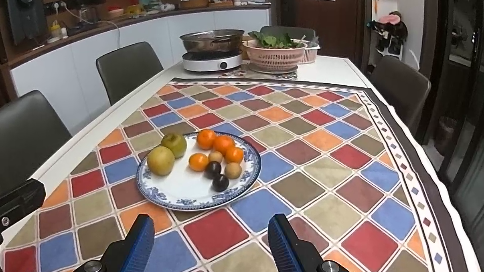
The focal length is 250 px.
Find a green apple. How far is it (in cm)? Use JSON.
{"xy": [175, 141], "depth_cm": 44.9}
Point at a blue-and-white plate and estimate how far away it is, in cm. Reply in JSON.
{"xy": [186, 190], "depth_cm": 39.4}
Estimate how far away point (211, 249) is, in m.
0.30
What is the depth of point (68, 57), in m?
1.04
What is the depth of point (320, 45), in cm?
214.4
